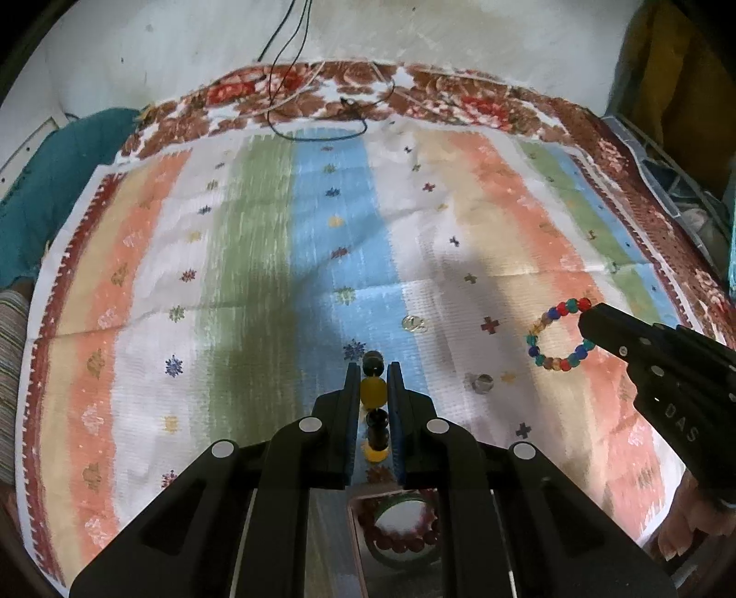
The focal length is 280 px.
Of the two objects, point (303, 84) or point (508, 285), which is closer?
point (508, 285)

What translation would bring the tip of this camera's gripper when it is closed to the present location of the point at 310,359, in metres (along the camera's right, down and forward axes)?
(-0.057, 0.017, 0.122)

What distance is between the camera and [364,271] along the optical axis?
0.999ft

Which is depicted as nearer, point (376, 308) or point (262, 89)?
point (376, 308)

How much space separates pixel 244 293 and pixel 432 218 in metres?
0.246

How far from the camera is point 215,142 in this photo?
1.436ft

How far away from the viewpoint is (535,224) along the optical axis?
0.384m

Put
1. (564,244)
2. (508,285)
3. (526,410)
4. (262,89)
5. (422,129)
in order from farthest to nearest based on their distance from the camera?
(262,89)
(422,129)
(564,244)
(508,285)
(526,410)

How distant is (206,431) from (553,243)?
0.501 m

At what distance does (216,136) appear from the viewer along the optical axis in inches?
17.79

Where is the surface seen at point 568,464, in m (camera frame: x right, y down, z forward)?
(0.199, 0.164, 0.202)

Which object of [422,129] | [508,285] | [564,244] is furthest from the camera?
[422,129]

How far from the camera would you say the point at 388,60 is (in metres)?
0.581

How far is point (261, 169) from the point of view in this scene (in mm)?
391

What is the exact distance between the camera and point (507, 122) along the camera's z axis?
0.582 meters

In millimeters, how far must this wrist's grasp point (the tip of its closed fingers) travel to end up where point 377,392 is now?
17

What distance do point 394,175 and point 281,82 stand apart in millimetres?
505

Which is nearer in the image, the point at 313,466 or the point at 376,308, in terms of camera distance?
the point at 313,466

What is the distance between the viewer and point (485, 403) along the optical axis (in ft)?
0.783

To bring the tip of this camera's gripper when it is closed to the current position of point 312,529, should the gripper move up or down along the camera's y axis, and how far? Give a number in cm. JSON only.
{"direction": "down", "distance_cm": 14.6}

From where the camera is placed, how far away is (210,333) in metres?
0.251

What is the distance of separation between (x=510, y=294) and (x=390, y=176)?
0.807ft

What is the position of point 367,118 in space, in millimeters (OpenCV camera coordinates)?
(-12, -396, 514)

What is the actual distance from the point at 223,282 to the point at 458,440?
293 millimetres

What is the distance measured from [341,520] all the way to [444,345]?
0.611 ft

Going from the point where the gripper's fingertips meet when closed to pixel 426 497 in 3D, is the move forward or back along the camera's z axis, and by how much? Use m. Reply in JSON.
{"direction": "forward", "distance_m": 0.059}

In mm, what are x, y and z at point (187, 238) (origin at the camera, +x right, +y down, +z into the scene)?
(-247, -86, 311)
